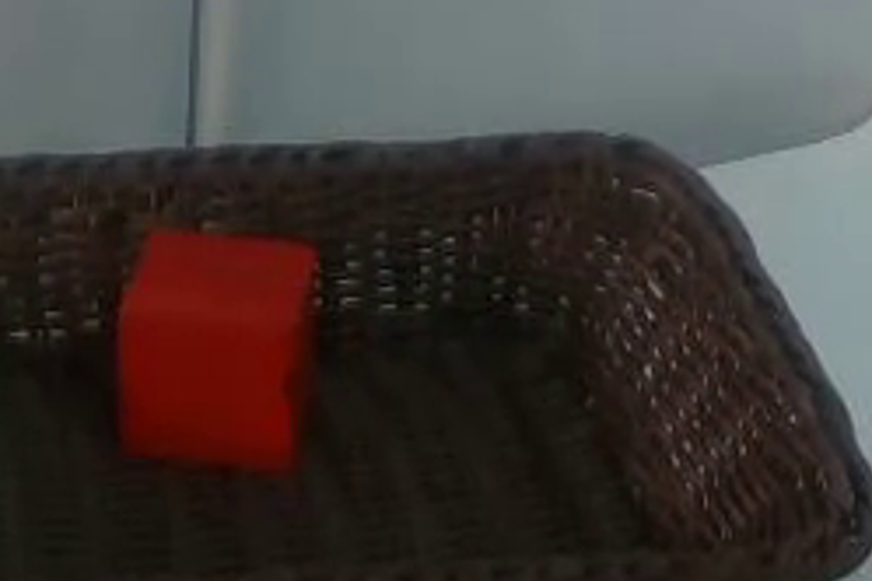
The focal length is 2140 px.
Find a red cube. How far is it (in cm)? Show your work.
Location: (215, 309)
Endpoints: (204, 464), (223, 237)
Span in pixels = sqrt((223 - 204)**2 + (464 - 237)**2) = 228 px
Physical span ~ 6.5 cm
Depth = focal length * physical span / span in pixels = 2140 * 6.5 / 228 = 61.0 cm
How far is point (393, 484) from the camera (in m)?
0.621
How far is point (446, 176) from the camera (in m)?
0.649
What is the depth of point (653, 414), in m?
0.629
